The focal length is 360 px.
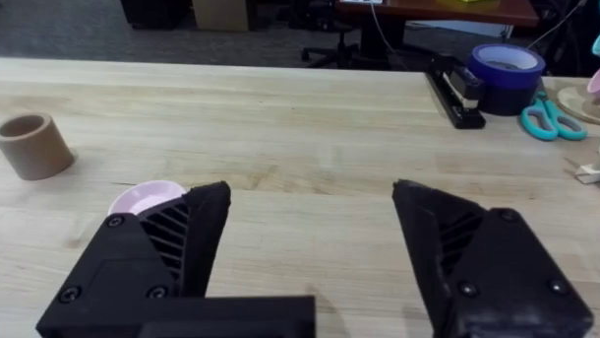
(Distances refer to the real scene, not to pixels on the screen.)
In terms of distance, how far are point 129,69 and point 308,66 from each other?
1926 millimetres

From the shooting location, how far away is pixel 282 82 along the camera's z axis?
60.2cm

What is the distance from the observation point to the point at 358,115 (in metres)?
0.523

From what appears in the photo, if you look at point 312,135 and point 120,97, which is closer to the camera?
point 312,135

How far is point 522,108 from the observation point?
1.689 ft

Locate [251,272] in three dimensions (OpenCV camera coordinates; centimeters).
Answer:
(-4.4, 9.4, 33.0)

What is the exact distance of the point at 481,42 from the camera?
110.80 inches

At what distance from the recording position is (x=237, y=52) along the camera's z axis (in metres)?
2.801

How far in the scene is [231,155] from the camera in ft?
1.499

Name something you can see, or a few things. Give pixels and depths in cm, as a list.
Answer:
- stapler (457,90): 50.5 cm
- tan container (32,146): 40.4 cm
- tape roll (507,65): 52.5 cm
- pink plate (143,198): 39.5 cm

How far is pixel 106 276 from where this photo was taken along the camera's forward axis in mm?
116

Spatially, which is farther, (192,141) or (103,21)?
(103,21)

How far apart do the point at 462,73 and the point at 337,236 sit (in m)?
0.318

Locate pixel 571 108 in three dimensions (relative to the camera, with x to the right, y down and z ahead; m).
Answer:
(0.405, -0.089, 0.523)

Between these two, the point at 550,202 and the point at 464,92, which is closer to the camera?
the point at 550,202

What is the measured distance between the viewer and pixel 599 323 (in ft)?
0.942

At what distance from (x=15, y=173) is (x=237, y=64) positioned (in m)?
2.341

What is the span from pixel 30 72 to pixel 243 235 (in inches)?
21.71
